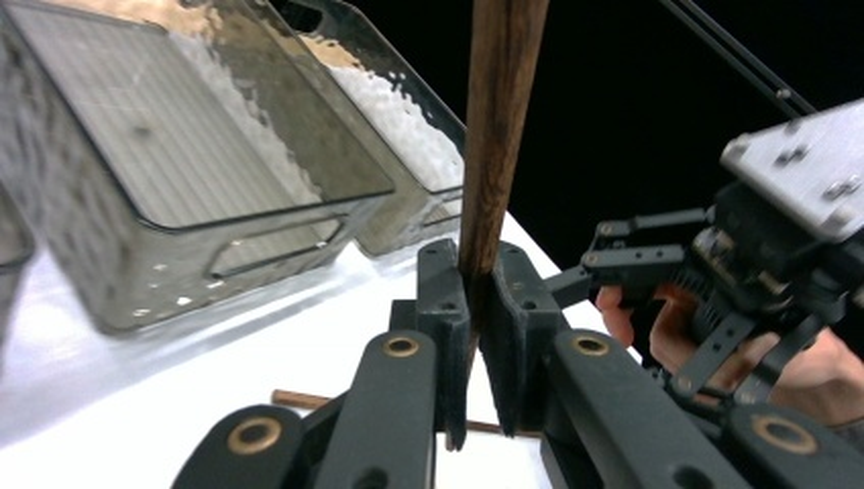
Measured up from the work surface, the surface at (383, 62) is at 58mm.
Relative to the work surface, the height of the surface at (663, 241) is 164mm.
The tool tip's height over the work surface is 153mm.
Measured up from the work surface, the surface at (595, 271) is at 135mm.
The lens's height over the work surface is 210mm.
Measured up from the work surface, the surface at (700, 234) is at 179mm.
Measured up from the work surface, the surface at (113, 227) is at 59mm.
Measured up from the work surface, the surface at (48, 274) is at 0mm.
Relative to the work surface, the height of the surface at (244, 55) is 48mm.
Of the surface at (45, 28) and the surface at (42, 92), the surface at (45, 28) is lower.
